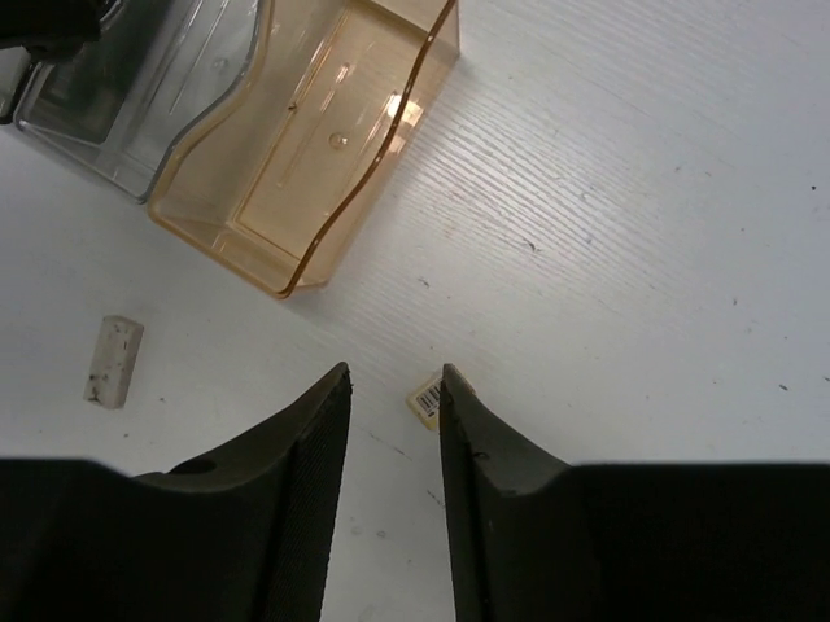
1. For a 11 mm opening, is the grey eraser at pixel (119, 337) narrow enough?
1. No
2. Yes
1.
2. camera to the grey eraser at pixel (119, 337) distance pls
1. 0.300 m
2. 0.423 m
1.
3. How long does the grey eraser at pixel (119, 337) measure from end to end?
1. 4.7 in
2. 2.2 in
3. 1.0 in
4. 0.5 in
2.
